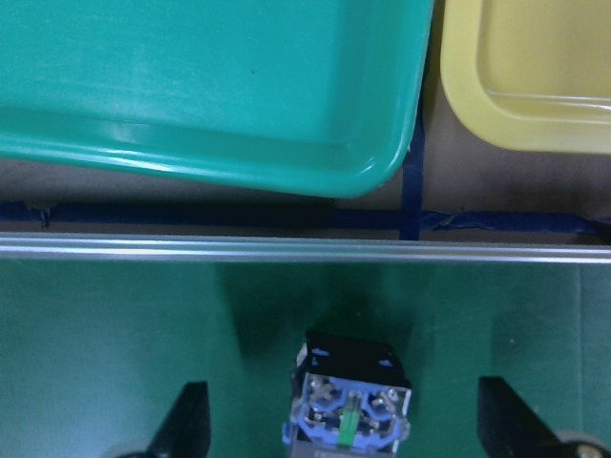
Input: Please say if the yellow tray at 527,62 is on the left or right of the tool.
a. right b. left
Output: a
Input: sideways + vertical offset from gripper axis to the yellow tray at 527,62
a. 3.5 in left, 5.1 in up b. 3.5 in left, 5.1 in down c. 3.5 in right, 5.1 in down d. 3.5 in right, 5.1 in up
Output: d
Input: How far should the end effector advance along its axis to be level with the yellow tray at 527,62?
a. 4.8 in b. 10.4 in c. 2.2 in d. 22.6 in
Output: c
